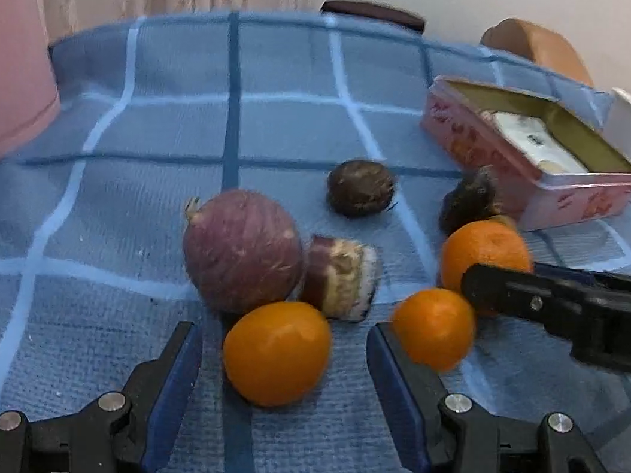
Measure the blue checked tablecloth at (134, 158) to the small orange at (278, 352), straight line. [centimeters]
17.7 cm.
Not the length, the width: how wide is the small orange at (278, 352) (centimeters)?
3.9 cm.
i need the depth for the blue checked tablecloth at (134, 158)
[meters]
0.231 m.
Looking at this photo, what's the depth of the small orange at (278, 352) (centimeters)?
11.4 cm.
